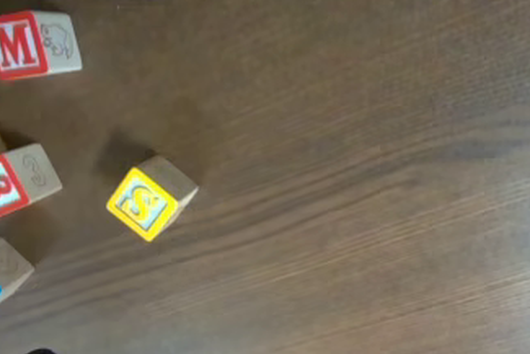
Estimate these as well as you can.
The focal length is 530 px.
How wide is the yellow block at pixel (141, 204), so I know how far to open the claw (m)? About 0.03 m across.
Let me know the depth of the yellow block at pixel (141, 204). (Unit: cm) 28 cm or so.
